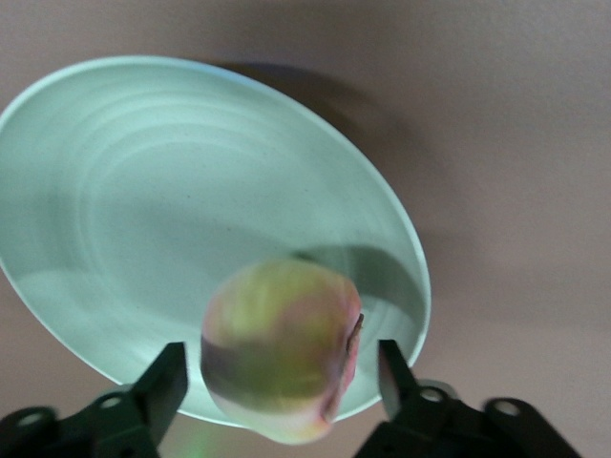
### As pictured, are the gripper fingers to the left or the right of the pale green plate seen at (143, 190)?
right

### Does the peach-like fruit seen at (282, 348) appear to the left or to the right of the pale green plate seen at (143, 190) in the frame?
right

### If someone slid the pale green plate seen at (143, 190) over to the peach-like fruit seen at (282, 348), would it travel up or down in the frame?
down

